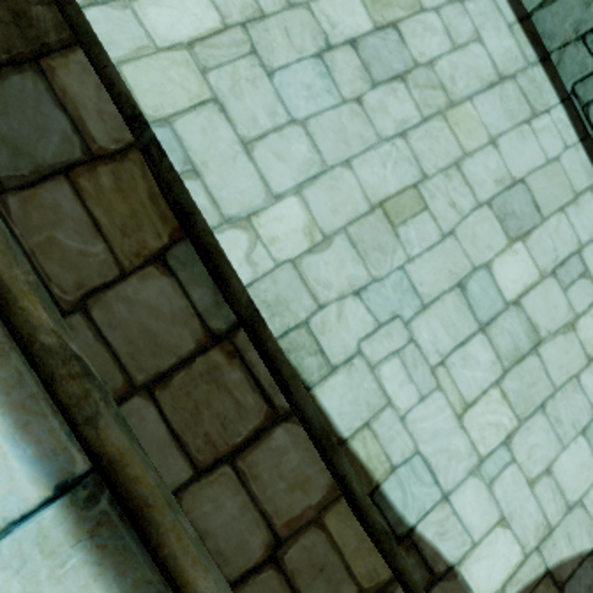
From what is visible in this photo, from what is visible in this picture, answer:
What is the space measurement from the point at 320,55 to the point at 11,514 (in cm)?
356

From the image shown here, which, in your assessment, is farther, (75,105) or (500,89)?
(500,89)

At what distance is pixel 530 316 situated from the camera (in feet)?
13.7

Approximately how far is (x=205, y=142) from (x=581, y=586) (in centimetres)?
363

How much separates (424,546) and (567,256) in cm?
242

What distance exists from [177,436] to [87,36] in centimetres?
152

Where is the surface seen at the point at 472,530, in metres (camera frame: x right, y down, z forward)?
(1.03, 1.42, 3.41)

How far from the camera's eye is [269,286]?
315 centimetres

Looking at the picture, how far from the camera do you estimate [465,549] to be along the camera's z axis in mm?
3346

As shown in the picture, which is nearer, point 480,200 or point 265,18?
point 265,18

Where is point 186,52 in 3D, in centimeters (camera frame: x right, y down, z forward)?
(-64, -132, 329)

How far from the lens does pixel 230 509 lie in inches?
77.3

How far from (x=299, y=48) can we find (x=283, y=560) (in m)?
2.98

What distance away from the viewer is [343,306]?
3373mm

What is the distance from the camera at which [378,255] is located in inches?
142

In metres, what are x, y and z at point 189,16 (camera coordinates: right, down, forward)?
(-0.63, -1.53, 3.37)

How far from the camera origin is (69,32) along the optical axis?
216cm

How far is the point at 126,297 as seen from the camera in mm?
1995

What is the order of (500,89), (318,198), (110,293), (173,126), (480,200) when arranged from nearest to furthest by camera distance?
(110,293)
(173,126)
(318,198)
(480,200)
(500,89)

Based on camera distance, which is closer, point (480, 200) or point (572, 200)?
point (480, 200)

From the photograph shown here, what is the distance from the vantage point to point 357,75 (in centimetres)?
392

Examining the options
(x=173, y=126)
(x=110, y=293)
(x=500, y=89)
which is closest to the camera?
(x=110, y=293)

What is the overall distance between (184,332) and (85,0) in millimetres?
2041
